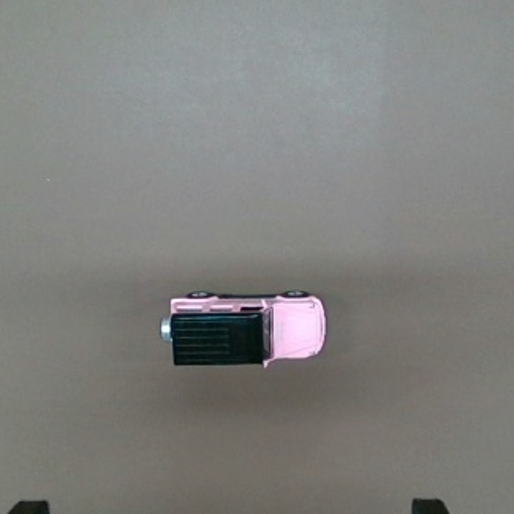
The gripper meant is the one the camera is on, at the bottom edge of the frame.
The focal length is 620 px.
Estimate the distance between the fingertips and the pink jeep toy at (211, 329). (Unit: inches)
12 in

